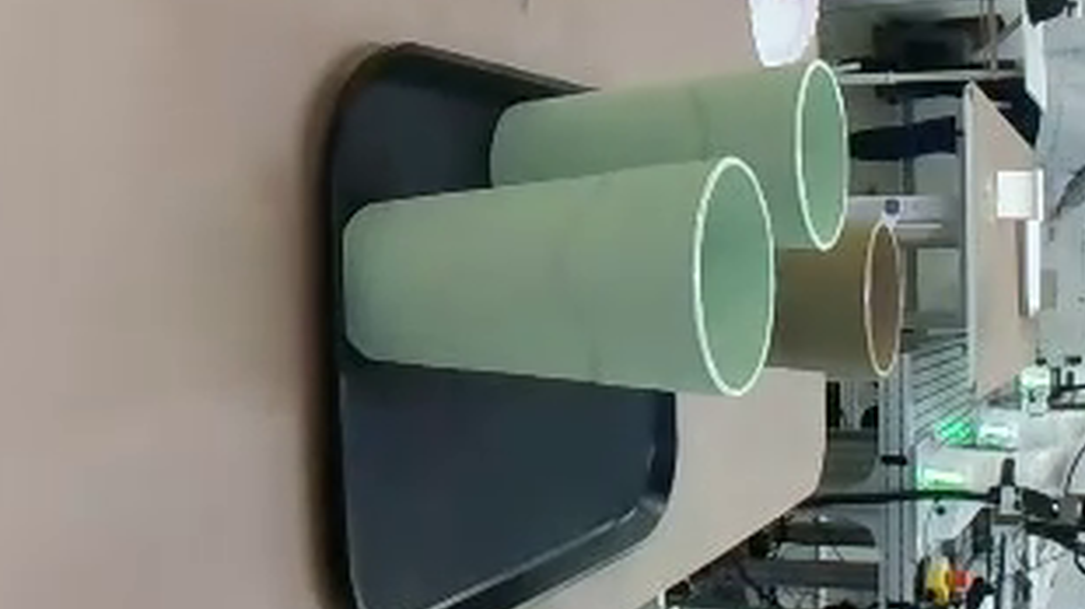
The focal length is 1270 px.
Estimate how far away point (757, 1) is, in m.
1.00
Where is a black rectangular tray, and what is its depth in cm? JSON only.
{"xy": [477, 491], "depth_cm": 60.6}
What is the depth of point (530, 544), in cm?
65.7
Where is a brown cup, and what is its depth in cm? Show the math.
Location: (841, 292)
Edges: (833, 374), (845, 227)
Size in the image = √((845 - 833)² + (374 - 227)²) = 147 px
Real size ≈ 7.8 cm
Distance from the camera = focal length × real size / size in the image = 1270 × 7.8 / 147 = 67.4 cm
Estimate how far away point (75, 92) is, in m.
0.36
